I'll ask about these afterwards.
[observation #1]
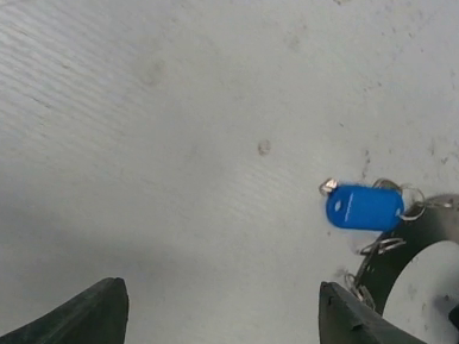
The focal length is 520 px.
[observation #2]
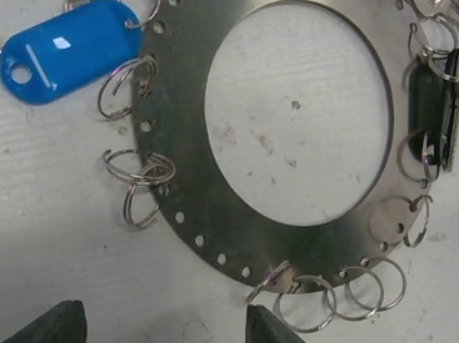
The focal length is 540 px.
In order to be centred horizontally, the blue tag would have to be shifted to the right.
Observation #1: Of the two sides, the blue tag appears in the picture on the right.
